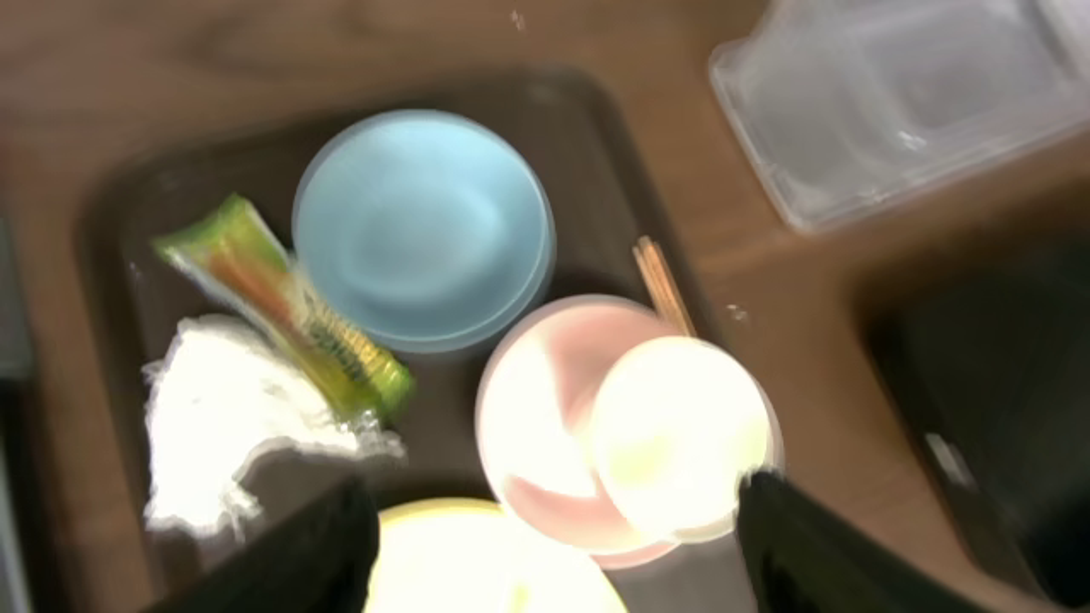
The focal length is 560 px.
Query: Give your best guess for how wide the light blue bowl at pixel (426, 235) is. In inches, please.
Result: 4.6
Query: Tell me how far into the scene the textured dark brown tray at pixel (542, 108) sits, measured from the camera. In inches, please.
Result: 13.6
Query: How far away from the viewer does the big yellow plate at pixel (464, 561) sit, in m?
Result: 0.269
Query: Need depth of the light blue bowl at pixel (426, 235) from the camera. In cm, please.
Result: 30.9
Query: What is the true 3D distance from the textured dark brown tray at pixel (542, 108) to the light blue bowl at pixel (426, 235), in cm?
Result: 11.3
